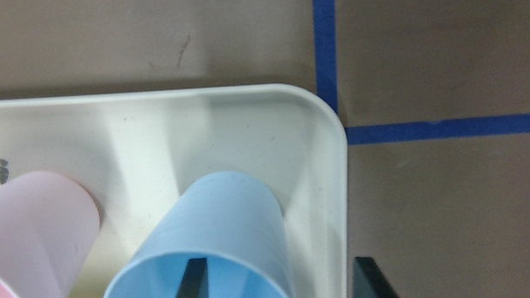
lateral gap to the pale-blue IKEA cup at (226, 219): 23mm left
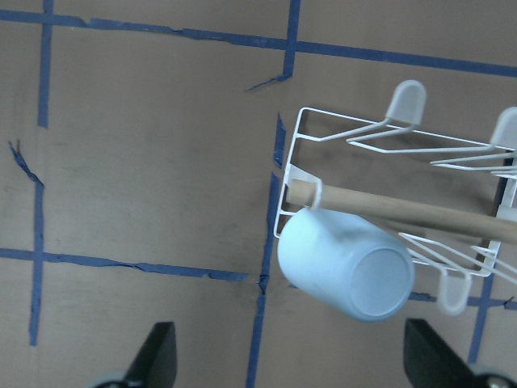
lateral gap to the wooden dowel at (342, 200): 33mm right
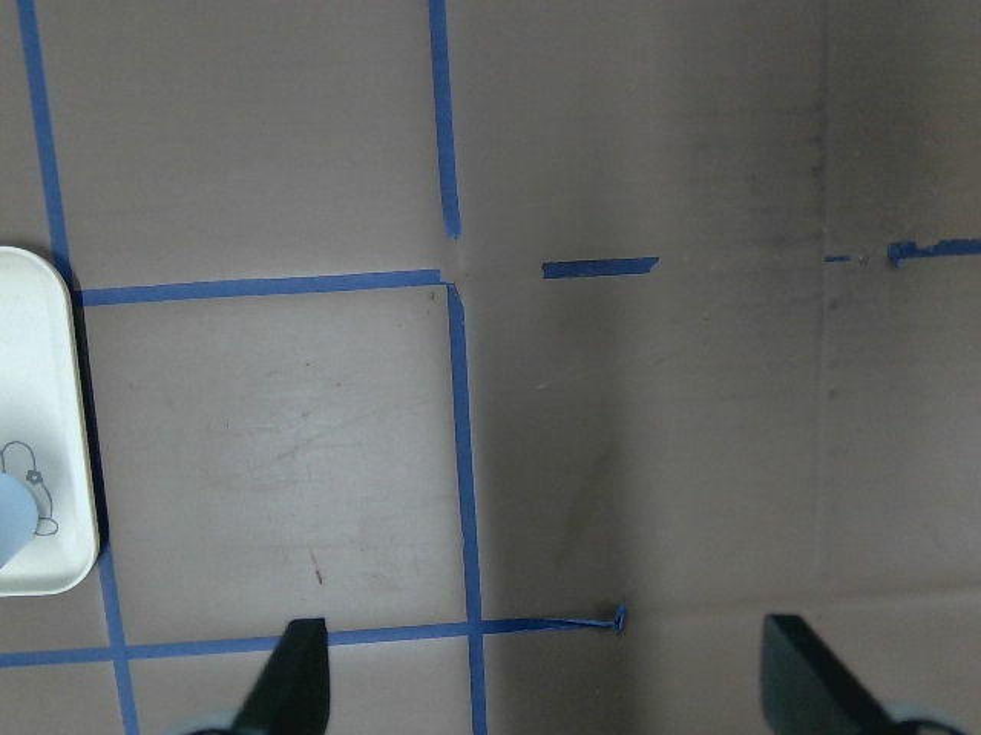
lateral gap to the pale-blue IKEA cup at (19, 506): 310mm left
